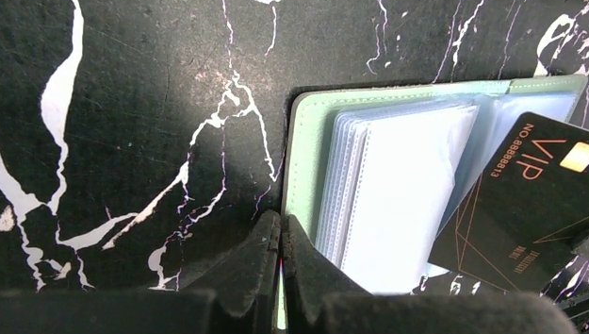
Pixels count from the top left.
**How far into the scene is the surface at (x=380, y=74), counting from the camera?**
14.3 centimetres.

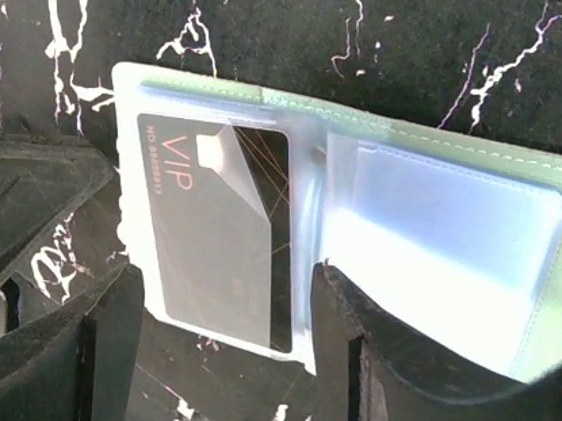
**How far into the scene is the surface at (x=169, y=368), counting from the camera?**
27.4 centimetres.

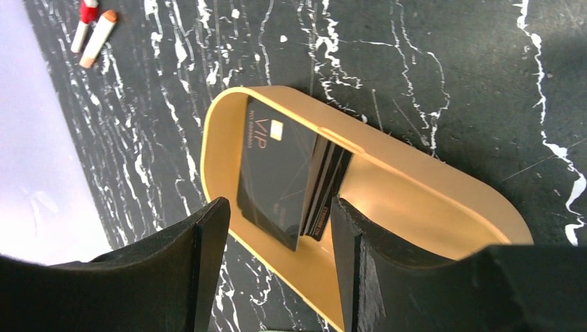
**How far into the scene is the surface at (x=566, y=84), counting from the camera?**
11.4 centimetres.

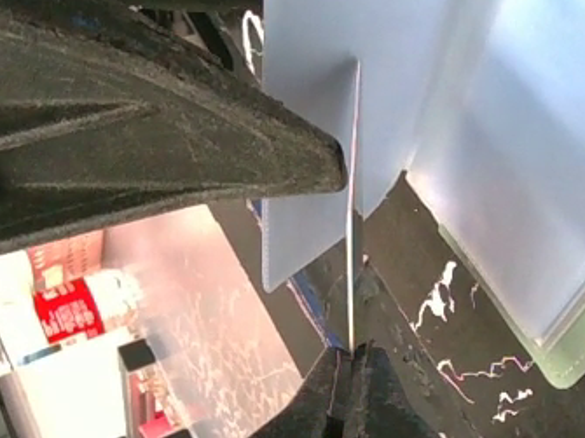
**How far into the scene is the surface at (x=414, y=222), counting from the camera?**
24.0 centimetres.

